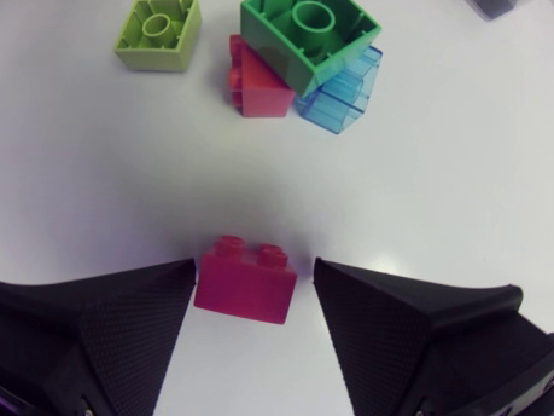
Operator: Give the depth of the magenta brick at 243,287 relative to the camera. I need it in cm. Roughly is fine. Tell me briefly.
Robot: 9 centimeters or so.
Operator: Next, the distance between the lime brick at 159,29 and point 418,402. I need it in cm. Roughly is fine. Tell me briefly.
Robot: They're about 16 centimeters apart.
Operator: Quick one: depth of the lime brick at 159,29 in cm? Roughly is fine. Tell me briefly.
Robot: That's 10 centimeters.
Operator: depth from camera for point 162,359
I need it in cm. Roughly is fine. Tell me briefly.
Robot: Depth: 8 centimeters.
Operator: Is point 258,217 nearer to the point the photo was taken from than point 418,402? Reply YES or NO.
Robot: NO
